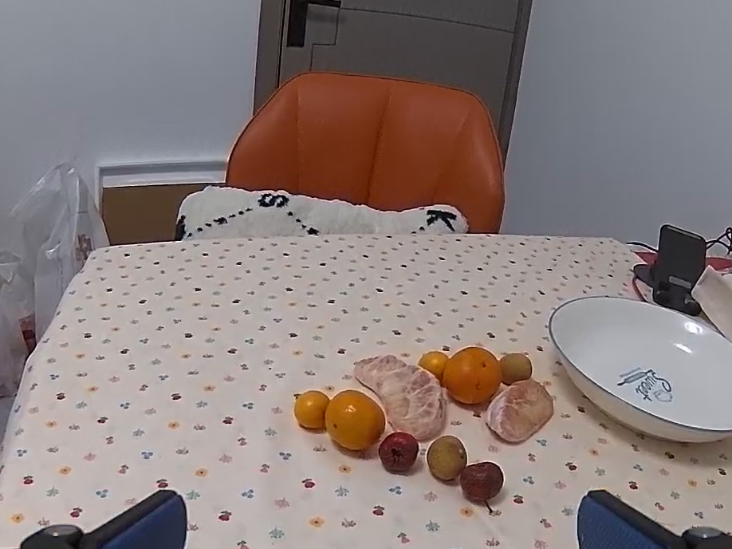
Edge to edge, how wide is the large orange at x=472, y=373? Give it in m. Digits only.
0.043

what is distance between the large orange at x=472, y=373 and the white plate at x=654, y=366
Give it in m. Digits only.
0.203

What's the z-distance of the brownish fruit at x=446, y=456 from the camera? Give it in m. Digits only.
0.359

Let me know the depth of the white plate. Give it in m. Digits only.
0.507

